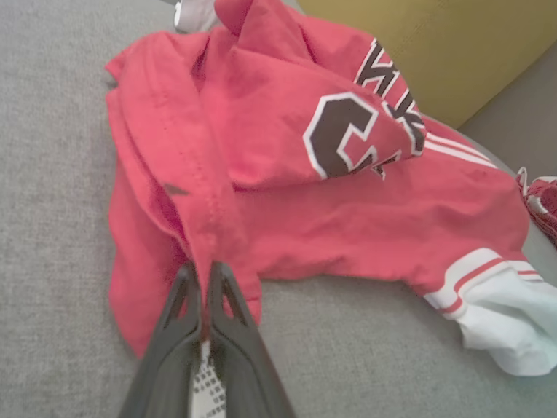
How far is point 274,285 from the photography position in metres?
0.154

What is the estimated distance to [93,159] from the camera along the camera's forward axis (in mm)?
138

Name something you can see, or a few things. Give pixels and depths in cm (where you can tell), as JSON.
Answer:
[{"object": "small white printed care label", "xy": [207, 397]}, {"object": "red basketball jersey", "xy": [357, 226], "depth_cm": 18.8}, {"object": "mustard-yellow upholstered backrest", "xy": [430, 15], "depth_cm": 60.7}]

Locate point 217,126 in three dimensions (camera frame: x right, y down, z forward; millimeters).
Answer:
(-27, -37, 161)

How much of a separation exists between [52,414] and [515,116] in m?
0.889

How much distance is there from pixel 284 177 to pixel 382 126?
6.2 cm

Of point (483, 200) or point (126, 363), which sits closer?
point (126, 363)

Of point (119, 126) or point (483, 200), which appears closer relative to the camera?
point (119, 126)

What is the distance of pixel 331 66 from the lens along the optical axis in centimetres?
23.7

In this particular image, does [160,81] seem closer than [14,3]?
Yes

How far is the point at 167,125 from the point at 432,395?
16.9 centimetres

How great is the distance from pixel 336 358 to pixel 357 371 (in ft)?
0.040

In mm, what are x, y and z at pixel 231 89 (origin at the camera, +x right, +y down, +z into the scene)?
(-22, -56, 173)

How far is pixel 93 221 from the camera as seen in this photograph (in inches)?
4.77

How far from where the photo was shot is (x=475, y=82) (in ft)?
2.361

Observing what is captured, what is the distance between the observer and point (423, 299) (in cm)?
21.2

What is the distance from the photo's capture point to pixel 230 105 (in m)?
0.167

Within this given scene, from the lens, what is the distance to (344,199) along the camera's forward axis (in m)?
0.190
